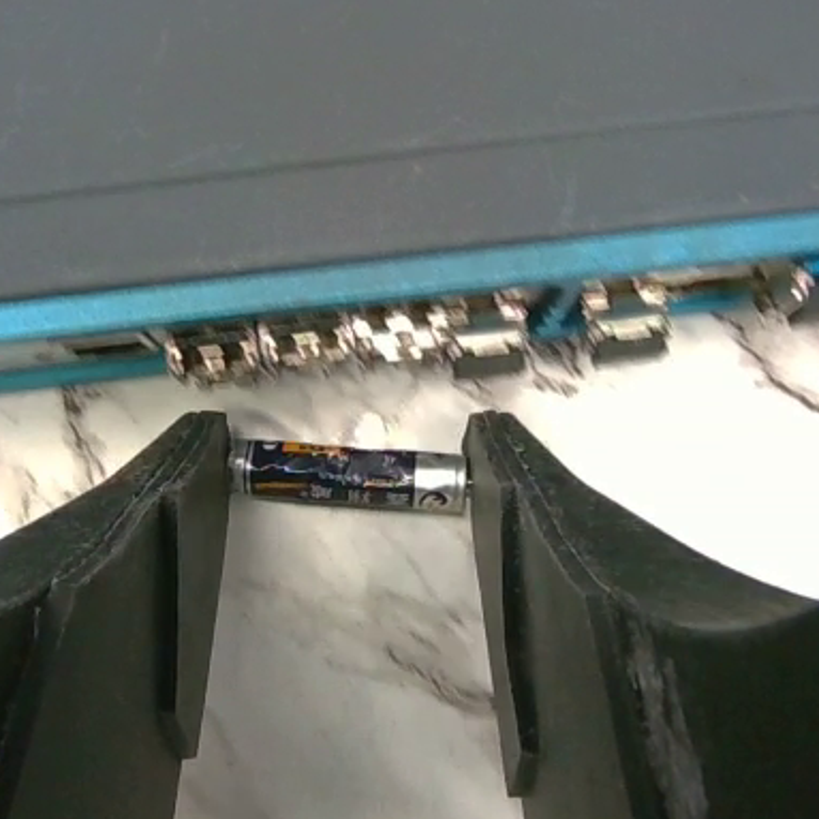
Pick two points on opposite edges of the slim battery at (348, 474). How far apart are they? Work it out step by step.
Actual span: about 1.0 cm
Edges: (346, 506), (350, 447)
Span in pixels = sqrt((350 - 346)^2 + (506 - 447)^2) = 59 px
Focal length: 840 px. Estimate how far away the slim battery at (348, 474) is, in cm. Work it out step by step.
Depth = focal length * actual span / span in pixels = 840 * 1.0 / 59 = 14.2 cm
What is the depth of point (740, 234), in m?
0.119
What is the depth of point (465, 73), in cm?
12.7
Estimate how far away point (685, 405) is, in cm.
15.5
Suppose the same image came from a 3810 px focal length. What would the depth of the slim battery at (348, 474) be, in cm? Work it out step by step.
Depth = focal length * actual span / span in pixels = 3810 * 1.0 / 59 = 64.6 cm
